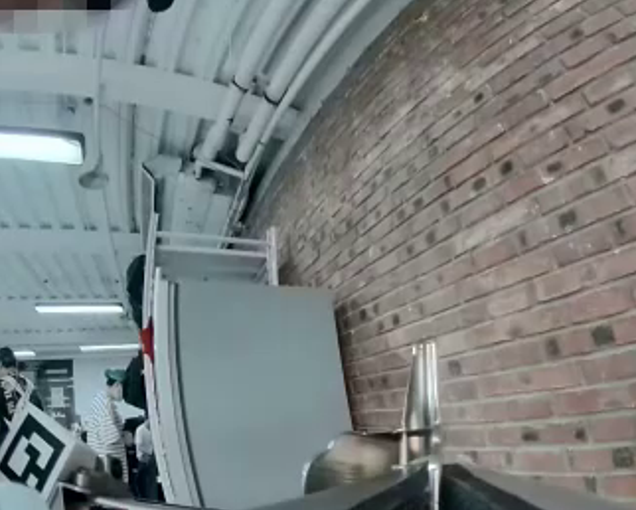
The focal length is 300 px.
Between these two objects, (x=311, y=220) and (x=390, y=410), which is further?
(x=311, y=220)

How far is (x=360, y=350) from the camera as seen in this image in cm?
100.4

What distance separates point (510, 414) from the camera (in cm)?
47.0

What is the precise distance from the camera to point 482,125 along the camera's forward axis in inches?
25.94

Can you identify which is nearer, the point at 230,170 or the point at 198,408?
the point at 198,408

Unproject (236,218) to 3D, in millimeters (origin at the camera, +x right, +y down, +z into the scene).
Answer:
(-643, -289, 2514)

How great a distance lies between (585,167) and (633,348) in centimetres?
36.2

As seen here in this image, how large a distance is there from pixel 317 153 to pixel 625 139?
4.433 ft

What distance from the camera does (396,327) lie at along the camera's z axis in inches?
33.43

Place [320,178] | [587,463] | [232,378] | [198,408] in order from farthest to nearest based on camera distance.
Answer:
[320,178] > [232,378] > [198,408] > [587,463]

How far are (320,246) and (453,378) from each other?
86.6 cm

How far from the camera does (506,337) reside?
1.689ft

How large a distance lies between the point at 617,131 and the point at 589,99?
0.332 feet

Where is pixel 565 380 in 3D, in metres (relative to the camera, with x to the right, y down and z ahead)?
(0.442, 0.223, 0.379)

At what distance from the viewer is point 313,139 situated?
1636mm

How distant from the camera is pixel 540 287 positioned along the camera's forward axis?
465mm

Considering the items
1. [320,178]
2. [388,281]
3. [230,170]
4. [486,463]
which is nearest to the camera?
[486,463]

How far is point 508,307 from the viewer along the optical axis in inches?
20.63

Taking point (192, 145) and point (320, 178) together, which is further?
point (192, 145)

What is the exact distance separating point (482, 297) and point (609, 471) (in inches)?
18.01

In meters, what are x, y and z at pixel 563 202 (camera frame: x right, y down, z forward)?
(0.454, -0.128, 0.446)

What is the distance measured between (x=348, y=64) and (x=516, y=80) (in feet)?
3.447

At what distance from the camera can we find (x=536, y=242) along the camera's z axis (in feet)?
1.607
